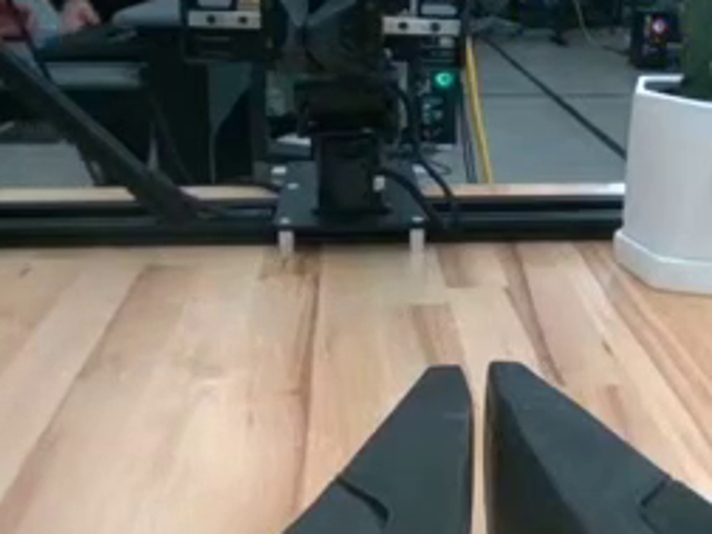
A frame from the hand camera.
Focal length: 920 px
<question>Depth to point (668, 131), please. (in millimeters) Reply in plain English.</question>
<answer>623 mm or so.</answer>
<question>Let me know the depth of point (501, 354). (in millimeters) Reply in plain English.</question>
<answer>Its depth is about 567 mm.</answer>
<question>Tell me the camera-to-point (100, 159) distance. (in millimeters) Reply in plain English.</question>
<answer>I'd estimate 747 mm.</answer>
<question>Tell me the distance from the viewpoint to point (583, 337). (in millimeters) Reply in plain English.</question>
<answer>Around 588 mm.</answer>
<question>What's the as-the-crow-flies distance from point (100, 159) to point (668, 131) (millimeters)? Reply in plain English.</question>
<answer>Straight line: 441 mm.</answer>
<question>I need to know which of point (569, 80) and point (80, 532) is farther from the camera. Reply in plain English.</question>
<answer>point (569, 80)</answer>
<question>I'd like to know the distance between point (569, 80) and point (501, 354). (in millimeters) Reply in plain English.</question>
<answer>About 5762 mm, straight-line.</answer>
